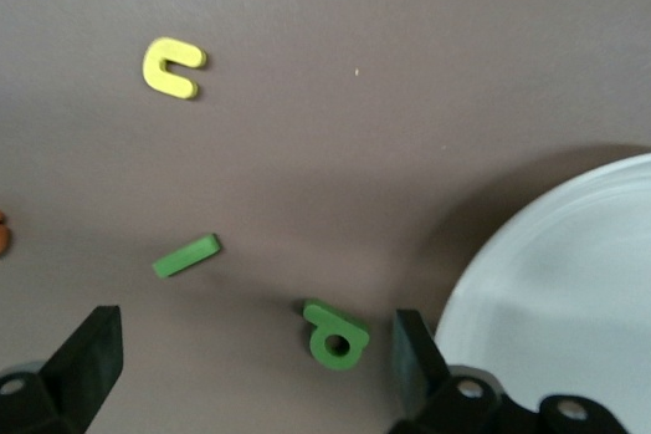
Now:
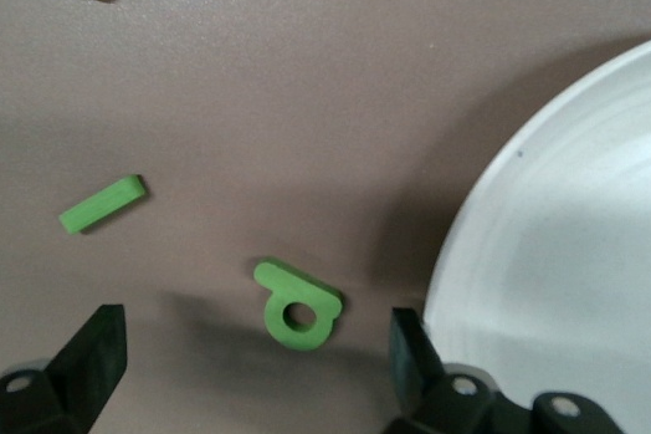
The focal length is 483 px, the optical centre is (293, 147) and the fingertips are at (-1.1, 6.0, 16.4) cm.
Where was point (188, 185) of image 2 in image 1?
[252, 243]
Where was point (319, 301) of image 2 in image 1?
[352, 334]
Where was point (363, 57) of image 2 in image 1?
[390, 152]
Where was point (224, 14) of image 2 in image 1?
[284, 112]
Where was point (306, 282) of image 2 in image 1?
[342, 320]
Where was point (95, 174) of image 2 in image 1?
[181, 232]
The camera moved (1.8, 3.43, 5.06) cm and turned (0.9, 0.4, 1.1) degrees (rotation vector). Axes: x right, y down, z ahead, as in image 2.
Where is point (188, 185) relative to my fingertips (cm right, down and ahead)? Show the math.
In image 1: (252, 243)
Lens distortion: small
Without the rotation = (252, 243) rotated by (-0.9, -0.4, -1.1) degrees = (250, 252)
Shift in y = 252 - 185 = 67 px
Pixels from centre = 252 - 147 = 105 px
Depth = (focal length * move down - pixels from centre * move ahead) / shift = (483 * 3.43 - 105 * 5.06) / 67 = (1656.69 - 531.3) / 67 = 1125.39 / 67 = 16.8 cm
Right of the camera = (x - centre x) * depth / focal length = (188 - 293) * 16.8 / 483 = -3.7 cm
Down from the camera = (y - centre y) * depth / focal length = (185 - 147) * 16.8 / 483 = 1.3 cm
Offset = (right, down, depth) - fingertips = (-3.7, 1.3, 16.8) - (-1.1, 6.0, 16.4) = (-2.6, -4.7, 0.4) cm
Would closing now pinch that exact spot? no
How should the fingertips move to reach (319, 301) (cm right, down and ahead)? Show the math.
In image 1: (352, 334)
Lens distortion: small
Without the rotation = (352, 334) rotated by (-0.9, -0.4, -1.1) degrees = (353, 341)
Shift in y = 341 - 301 = 40 px
Pixels from centre = 341 - 147 = 194 px
Depth = (focal length * move down - pixels from centre * move ahead) / shift = (483 * 3.43 - 194 * 5.06) / 40 = (1656.69 - 981.64) / 40 = 675.05 / 40 = 16.9 cm
Right of the camera = (x - centre x) * depth / focal length = (319 - 293) * 16.9 / 483 = 0.9 cm
Down from the camera = (y - centre y) * depth / focal length = (301 - 147) * 16.9 / 483 = 5.4 cm
Offset = (right, down, depth) - fingertips = (0.9, 5.4, 16.9) - (-1.1, 6.0, 16.4) = (2.0, -0.6, 0.5) cm
Would closing now pinch that exact spot? maybe
